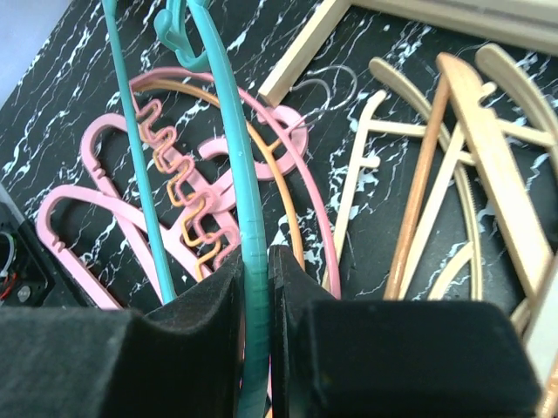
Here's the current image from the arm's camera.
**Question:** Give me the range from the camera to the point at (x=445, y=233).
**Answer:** 10.3 inches

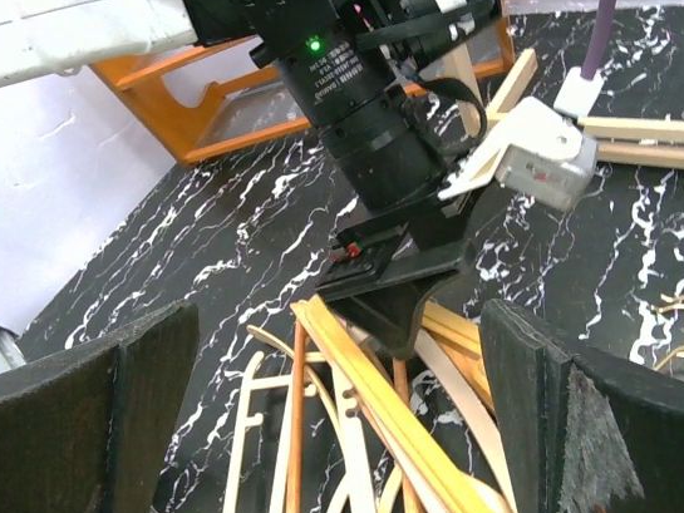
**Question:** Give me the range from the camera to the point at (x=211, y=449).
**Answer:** 17.5 inches

